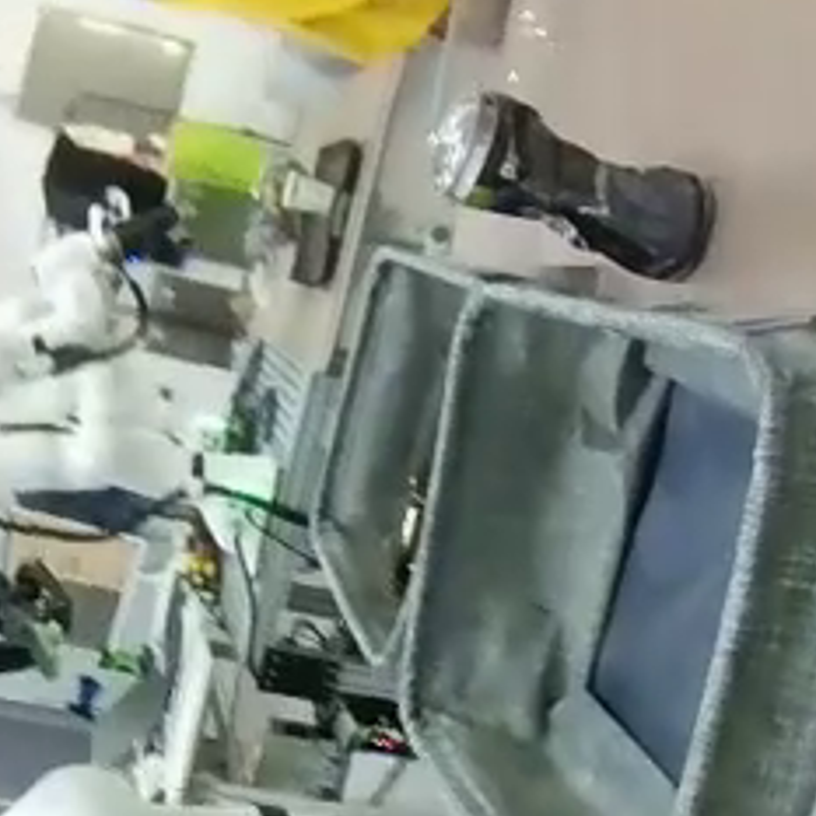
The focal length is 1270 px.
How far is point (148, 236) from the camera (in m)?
2.584
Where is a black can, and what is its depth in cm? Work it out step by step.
Location: (576, 187)
Edge pixels: (436, 130), (709, 240)
Size in the image = √((709 - 436)² + (240 - 130)²) = 294 px
True size ≈ 14.3 cm
Distance = focal length · true size / size in the image = 1270 · 14.3 / 294 = 61.8 cm
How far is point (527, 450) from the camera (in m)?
0.614
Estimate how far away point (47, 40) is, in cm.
565.7
